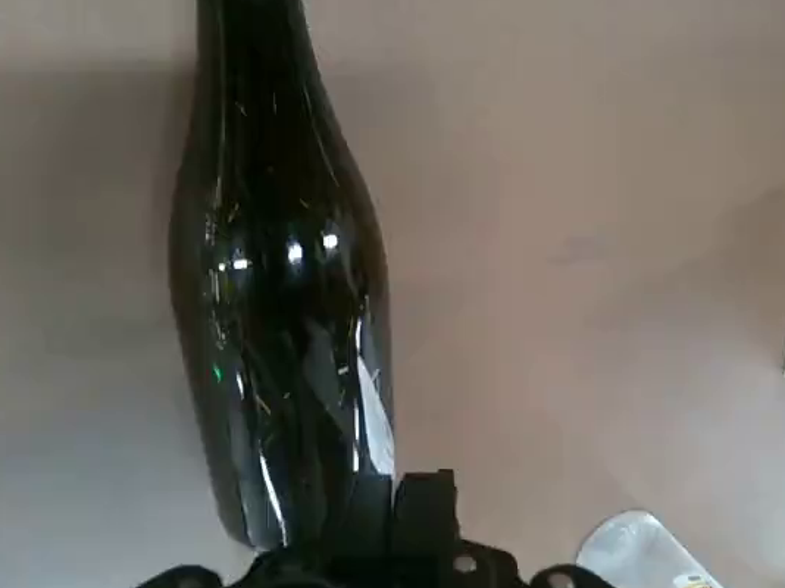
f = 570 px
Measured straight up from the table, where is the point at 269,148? Approx. 54 millimetres
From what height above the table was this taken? Approx. 255 millimetres
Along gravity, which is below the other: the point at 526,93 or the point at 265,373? The point at 526,93
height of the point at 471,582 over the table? Approx. 204 millimetres
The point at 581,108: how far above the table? Approx. 0 millimetres
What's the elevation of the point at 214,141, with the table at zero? Approx. 46 millimetres
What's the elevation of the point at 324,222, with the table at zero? Approx. 65 millimetres
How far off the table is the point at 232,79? Approx. 46 millimetres
